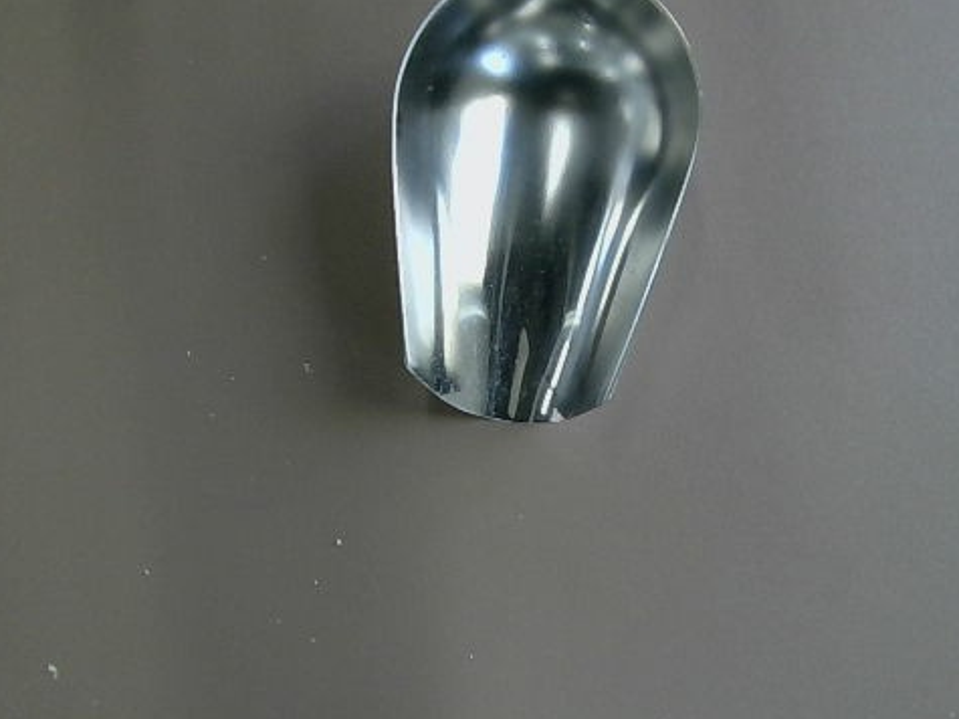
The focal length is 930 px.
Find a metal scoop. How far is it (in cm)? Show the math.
Position in the image: (546, 95)
Edge pixels: (394, 160), (691, 160)
Size in pixels = 691 - 394 = 297 px
Real size: about 9.5 cm
Depth = focal length * real size / size in pixels = 930 * 9.5 / 297 = 29.7 cm
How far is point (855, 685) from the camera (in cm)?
32.0
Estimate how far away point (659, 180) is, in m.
0.302
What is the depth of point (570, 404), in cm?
31.3
